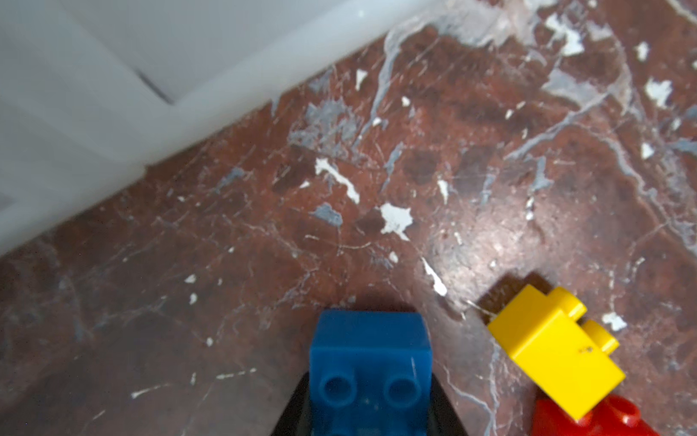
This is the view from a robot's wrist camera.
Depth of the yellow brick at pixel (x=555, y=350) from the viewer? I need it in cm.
About 7.6 centimeters.
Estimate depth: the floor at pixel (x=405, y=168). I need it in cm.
Its depth is about 8.4 centimeters.
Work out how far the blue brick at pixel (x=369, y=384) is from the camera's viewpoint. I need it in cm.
Somewhere near 7.3 centimeters.
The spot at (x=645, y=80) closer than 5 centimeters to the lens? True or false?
false
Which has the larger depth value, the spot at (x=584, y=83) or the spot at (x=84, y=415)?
It's the spot at (x=84, y=415).
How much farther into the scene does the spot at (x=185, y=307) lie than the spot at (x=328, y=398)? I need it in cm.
2.4 centimeters farther.
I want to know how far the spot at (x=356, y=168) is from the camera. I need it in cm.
About 8.4 centimeters from the camera.
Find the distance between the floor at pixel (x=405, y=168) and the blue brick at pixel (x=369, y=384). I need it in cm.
It comes to 5.6 centimeters.
